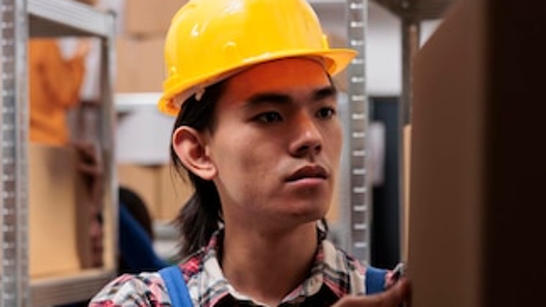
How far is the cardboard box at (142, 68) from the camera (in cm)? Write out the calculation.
Endpoints: (139, 39), (139, 92)
Actual size ≈ 22.7 cm
Size in pixels = 92 - 39 = 53 px
Focal length ≈ 1070 px
Distance = focal length * actual size / size in pixels = 1070 * 22.7 / 53 = 458.3 cm
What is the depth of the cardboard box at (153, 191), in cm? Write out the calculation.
Endpoints: (117, 164), (172, 221)
Actual size ≈ 35.3 cm
Size in pixels = sqrt((172 - 117)^2 + (221 - 164)^2) = 79 px
Distance = focal length * actual size / size in pixels = 1070 * 35.3 / 79 = 478.1 cm
